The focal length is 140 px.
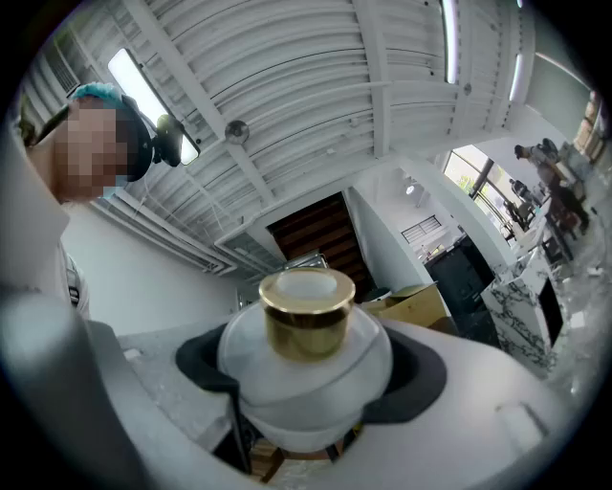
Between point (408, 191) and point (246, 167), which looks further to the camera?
point (408, 191)

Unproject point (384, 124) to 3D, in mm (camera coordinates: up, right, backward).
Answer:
(1448, 936, -1333)

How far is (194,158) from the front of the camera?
3.187ft

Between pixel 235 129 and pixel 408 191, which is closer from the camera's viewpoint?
pixel 235 129

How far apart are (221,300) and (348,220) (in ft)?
8.682

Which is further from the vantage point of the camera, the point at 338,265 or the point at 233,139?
the point at 338,265

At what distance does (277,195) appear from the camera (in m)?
1.905

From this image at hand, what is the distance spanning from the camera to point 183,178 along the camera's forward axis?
1290mm

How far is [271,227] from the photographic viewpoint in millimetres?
2285

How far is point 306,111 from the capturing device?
1223 millimetres

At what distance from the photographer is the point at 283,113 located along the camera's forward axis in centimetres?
117.5

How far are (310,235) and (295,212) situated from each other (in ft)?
1.467

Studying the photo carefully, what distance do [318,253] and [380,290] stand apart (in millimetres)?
1058

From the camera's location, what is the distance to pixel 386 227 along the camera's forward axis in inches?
59.39

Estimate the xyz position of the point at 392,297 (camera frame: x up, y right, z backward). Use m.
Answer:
(-0.562, 0.893, -1.346)

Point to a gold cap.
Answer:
[306, 308]

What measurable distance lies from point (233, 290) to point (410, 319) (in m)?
2.957

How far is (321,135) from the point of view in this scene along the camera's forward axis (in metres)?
1.493
